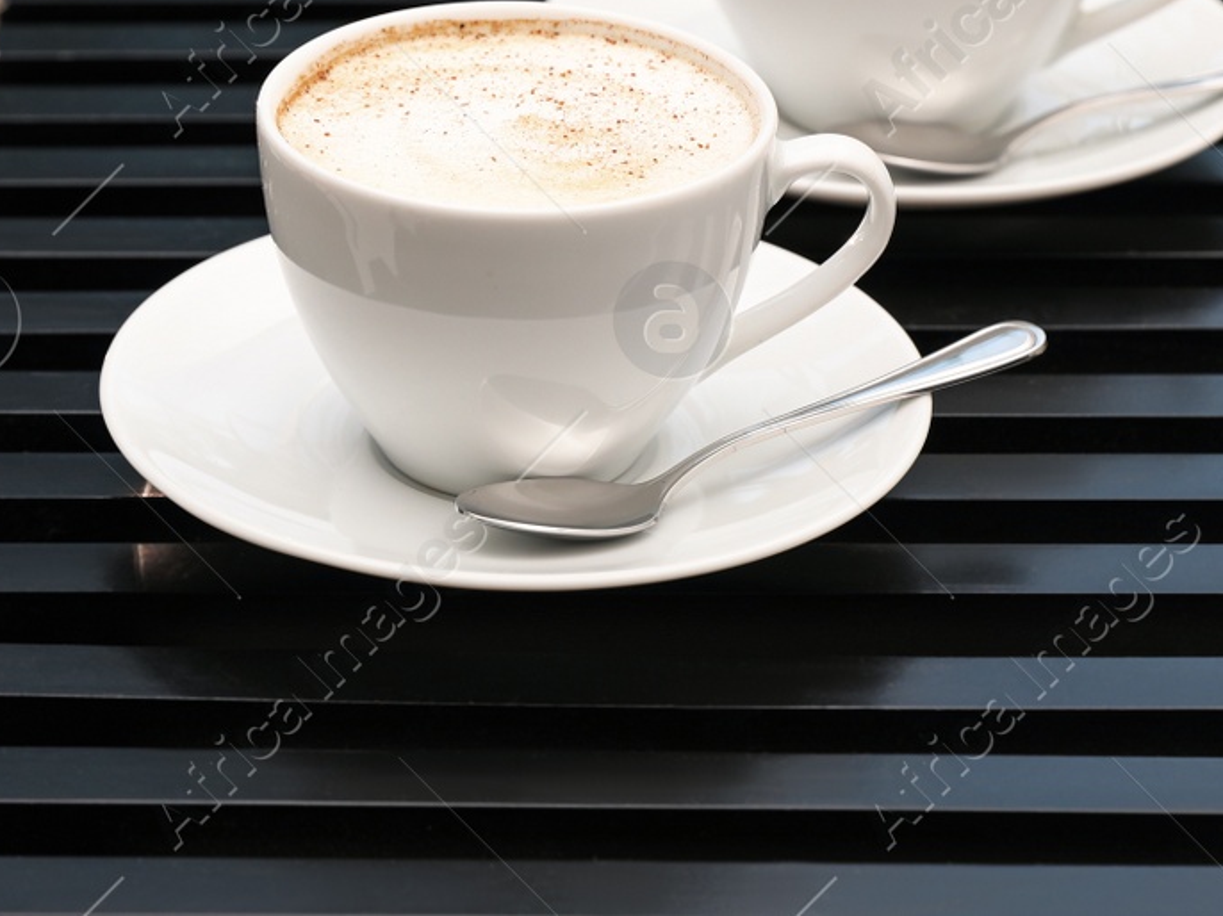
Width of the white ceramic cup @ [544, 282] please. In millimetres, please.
around 103 millimetres
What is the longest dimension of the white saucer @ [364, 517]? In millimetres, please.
around 147 millimetres
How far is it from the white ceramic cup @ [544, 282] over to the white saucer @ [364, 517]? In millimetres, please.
around 57 millimetres
